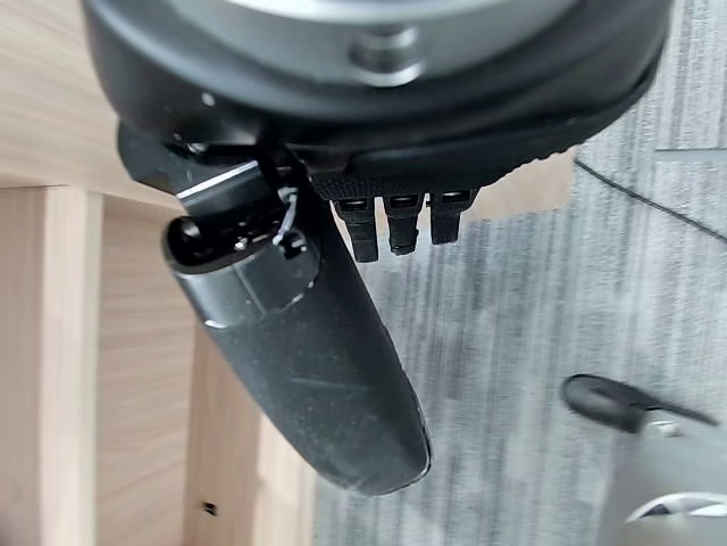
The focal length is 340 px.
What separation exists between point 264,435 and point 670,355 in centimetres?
70.4

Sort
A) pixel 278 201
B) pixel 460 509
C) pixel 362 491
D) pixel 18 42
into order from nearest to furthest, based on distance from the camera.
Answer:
1. pixel 278 201
2. pixel 362 491
3. pixel 18 42
4. pixel 460 509

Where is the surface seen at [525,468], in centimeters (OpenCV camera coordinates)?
(26.9, 30.3, 56.5)

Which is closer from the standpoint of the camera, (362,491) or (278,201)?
(278,201)

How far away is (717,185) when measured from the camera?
1.508 ft

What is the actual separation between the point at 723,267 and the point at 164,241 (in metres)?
0.653

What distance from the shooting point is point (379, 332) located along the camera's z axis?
78 millimetres

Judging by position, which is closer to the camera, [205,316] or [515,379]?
[205,316]

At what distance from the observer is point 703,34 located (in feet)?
1.520

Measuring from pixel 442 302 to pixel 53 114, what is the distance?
55.7cm

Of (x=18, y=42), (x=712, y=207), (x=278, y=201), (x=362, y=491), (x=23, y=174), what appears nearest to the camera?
(x=278, y=201)

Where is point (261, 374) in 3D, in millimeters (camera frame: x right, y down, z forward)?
(-19, 18, 67)

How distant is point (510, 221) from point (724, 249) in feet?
0.891

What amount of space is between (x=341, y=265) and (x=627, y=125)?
24.89 inches

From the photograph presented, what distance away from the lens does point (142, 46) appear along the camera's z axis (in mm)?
41

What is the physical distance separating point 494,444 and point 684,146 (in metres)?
0.528

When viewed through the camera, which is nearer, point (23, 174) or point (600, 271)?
point (23, 174)

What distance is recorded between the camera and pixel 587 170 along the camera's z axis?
0.526 meters

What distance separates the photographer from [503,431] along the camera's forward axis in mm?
581

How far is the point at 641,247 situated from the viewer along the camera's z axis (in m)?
0.498

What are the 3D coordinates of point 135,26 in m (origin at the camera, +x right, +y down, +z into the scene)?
(-0.026, -0.030, 0.040)

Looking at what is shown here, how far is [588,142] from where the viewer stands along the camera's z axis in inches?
20.70

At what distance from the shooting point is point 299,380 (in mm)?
68
